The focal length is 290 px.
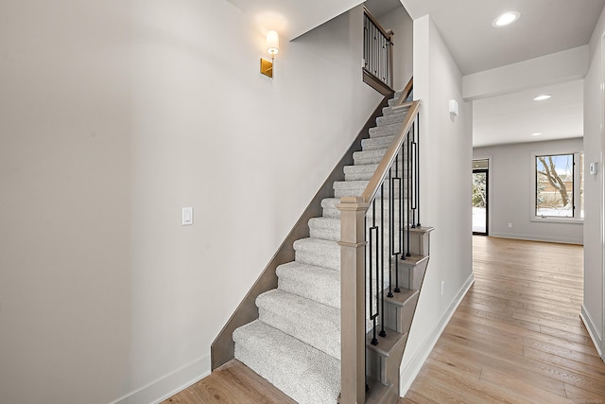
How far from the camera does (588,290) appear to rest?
2662mm

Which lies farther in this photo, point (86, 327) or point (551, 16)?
point (551, 16)

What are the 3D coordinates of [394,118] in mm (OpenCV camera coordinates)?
(1203, -1086, 3777)

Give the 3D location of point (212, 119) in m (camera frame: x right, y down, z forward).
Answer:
(-0.61, -0.56, 1.96)

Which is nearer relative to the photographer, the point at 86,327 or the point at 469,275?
the point at 86,327

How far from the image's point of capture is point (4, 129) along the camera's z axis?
120cm

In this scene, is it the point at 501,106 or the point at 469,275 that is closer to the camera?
the point at 469,275

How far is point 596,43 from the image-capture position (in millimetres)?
2330

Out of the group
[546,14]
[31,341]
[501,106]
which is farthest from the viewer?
[501,106]

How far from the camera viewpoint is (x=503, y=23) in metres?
2.30

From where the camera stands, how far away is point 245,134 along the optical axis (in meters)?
2.19

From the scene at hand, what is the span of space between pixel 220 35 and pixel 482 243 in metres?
7.56

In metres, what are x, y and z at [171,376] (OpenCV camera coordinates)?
(-0.80, 1.07, 1.78)

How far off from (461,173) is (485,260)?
298 cm

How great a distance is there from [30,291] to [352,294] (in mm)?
1445

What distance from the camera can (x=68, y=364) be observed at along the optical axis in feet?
4.55

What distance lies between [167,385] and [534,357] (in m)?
2.61

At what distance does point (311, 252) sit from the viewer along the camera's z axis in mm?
2484

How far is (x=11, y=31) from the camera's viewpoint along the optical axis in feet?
4.03

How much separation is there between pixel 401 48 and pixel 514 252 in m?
4.72

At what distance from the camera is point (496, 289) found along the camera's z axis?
145 inches

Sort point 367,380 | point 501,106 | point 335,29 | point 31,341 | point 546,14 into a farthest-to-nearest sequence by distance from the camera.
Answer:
point 501,106 → point 335,29 → point 546,14 → point 367,380 → point 31,341

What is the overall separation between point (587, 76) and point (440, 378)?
2.94m
